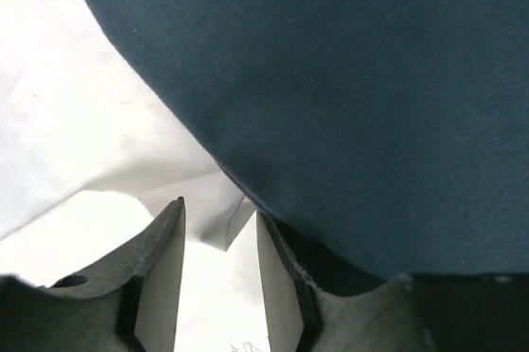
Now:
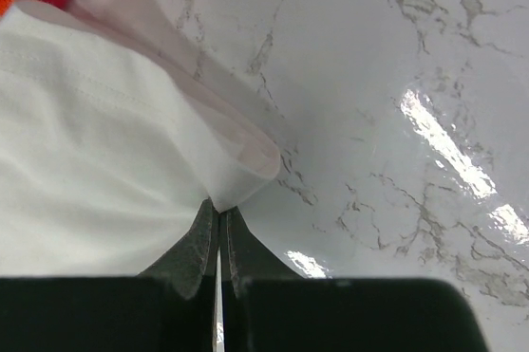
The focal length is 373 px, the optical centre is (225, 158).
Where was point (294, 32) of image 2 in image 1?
out of view
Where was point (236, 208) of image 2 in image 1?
on the gripper
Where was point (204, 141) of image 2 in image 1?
out of view
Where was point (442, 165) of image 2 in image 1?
out of view
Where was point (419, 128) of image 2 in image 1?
out of view
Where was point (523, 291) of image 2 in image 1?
out of view
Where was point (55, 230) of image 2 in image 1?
out of view
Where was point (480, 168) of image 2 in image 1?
out of view
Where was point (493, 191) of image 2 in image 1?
out of view
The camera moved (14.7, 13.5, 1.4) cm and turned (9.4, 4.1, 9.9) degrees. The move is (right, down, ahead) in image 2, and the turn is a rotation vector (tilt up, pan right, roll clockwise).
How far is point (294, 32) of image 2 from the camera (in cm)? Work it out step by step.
Match in image 1: out of view, so can't triangulate
Depth ≈ 12.9 cm
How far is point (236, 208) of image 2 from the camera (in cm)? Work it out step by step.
Match in image 1: it moves with the camera, so can't triangulate
Depth ≈ 13.5 cm
